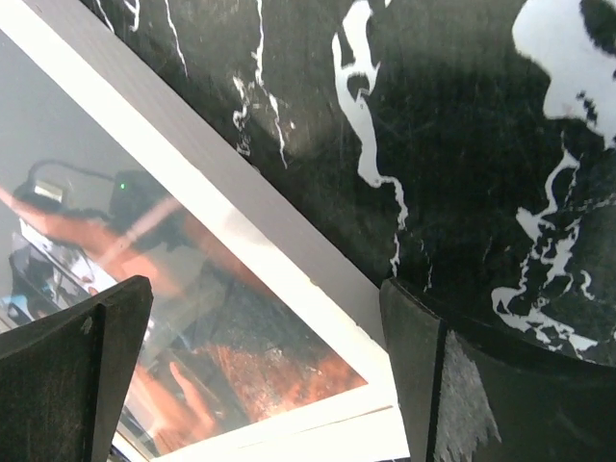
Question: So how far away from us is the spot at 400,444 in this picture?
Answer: 7.4 in.

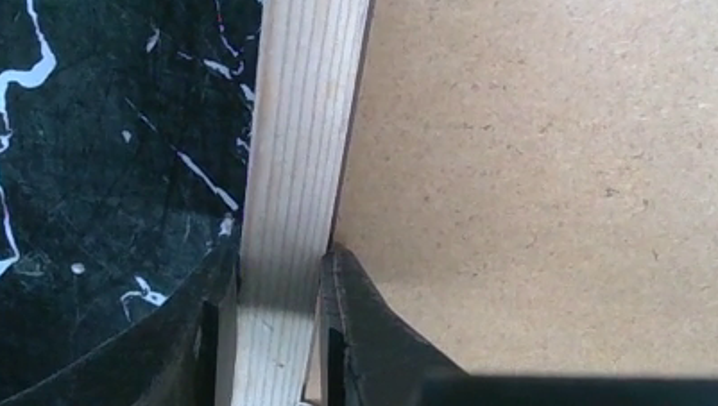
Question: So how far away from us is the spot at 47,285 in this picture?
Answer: 6.9 in.

